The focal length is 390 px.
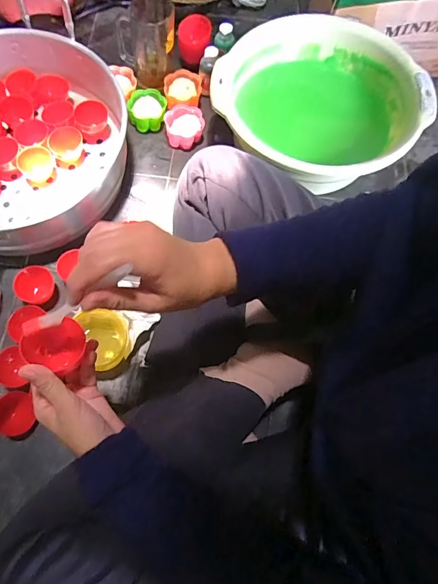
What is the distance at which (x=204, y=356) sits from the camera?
54.4 centimetres

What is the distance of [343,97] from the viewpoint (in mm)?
761

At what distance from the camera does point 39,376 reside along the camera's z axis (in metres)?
0.29

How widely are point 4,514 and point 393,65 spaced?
0.87 m

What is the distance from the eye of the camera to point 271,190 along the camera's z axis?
509mm

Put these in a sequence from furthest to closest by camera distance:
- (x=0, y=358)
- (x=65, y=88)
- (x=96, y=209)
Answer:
1. (x=65, y=88)
2. (x=96, y=209)
3. (x=0, y=358)

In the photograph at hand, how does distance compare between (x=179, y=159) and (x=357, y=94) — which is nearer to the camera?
(x=179, y=159)

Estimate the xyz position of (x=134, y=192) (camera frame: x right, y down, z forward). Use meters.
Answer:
(-0.148, -0.166, 0.660)

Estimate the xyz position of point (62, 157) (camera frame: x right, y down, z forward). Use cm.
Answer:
(-26.9, -22.5, 64.6)

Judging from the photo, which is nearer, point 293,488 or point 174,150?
point 293,488

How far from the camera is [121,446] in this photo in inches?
14.85

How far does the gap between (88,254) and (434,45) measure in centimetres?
75.9

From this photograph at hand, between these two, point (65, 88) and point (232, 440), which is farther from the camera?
point (65, 88)

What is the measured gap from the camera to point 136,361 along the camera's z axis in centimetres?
54.3

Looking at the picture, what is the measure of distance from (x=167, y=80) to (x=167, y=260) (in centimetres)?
56.3

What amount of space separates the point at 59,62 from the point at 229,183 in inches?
16.15

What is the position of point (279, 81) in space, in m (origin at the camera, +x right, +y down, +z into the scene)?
(0.095, -0.358, 0.727)

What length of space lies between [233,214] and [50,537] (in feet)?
1.31

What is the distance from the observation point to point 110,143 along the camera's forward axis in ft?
2.21

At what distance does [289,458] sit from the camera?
410 mm

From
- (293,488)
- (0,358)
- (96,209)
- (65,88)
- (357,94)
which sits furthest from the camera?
(357,94)

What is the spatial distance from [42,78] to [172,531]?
0.72m

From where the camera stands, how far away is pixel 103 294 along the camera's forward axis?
0.26 m
